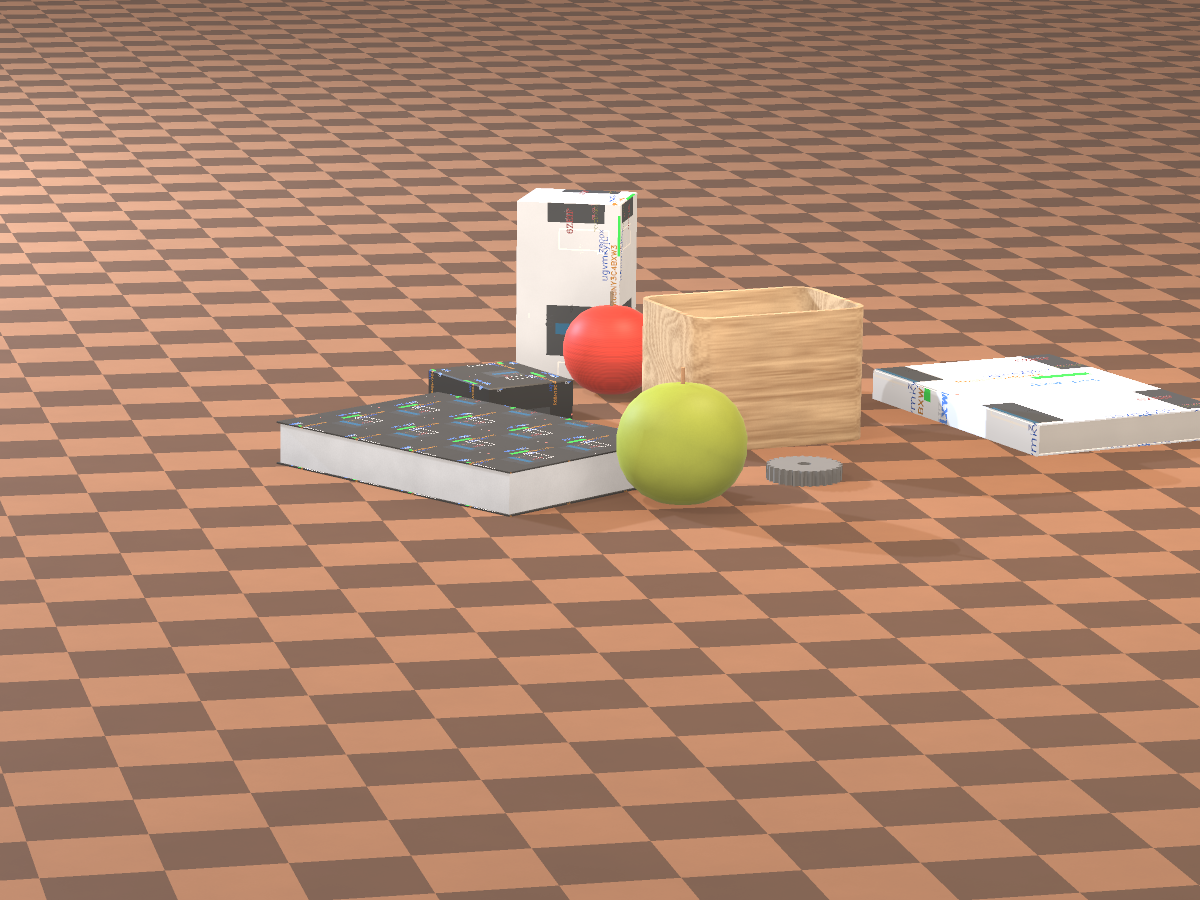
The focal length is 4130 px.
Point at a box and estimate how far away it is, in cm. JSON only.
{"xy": [570, 265], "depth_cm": 290.6}
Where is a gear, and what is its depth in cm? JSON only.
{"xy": [804, 471], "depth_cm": 258.6}
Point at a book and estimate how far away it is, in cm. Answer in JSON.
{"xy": [1041, 404], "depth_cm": 274.7}
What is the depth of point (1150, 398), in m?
2.772
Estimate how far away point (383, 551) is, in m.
2.402
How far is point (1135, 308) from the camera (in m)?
3.240
